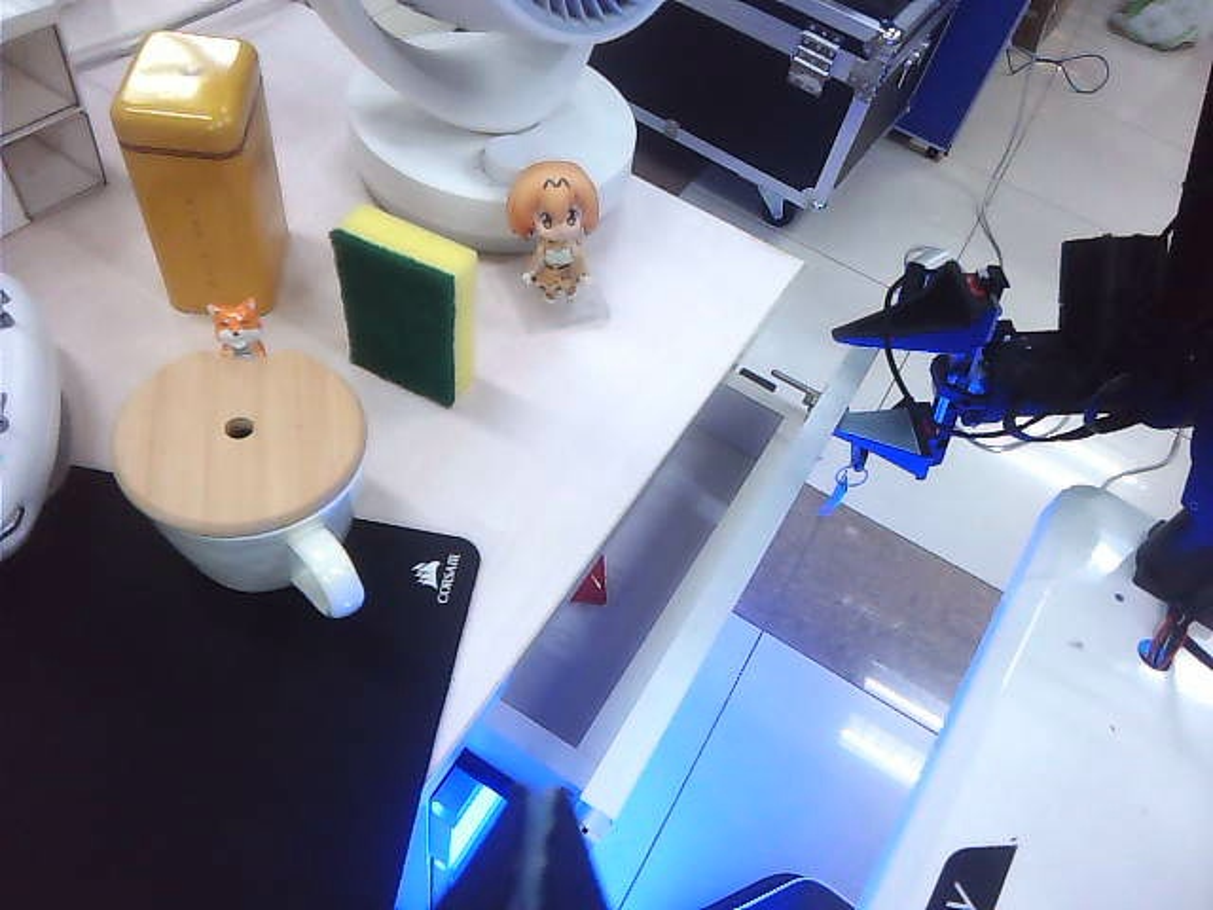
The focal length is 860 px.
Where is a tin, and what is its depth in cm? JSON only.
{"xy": [198, 171], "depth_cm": 45.4}
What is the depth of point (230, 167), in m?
0.456
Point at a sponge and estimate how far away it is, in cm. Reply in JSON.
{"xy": [404, 302], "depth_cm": 46.8}
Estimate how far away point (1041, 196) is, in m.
2.093
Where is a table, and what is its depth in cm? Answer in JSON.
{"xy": [626, 361], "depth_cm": 56.7}
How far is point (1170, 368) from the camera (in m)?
0.490
